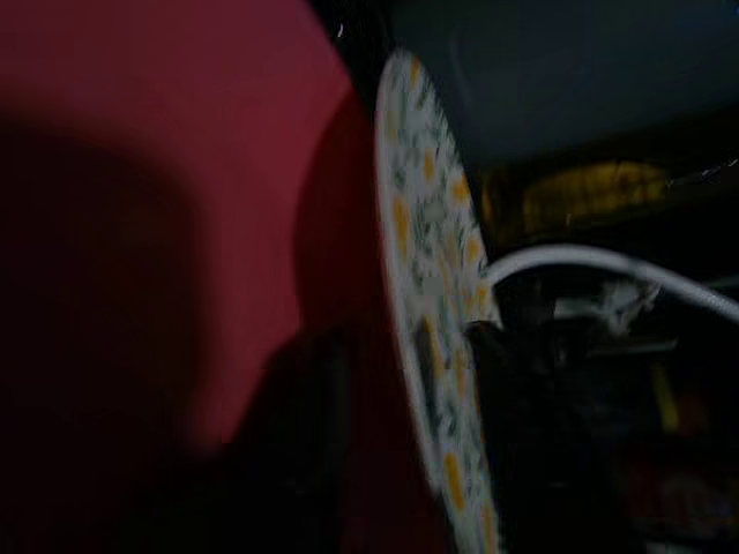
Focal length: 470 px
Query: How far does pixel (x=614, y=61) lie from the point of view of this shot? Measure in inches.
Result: 7.9 inches
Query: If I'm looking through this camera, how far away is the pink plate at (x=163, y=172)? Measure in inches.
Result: 3.6 inches
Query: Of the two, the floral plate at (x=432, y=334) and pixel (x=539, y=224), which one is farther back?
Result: Pixel (x=539, y=224)
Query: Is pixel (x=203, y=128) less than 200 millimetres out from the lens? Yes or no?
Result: Yes
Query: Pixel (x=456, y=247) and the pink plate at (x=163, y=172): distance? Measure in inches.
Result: 5.4 inches
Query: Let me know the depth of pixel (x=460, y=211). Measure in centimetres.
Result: 21.2 centimetres
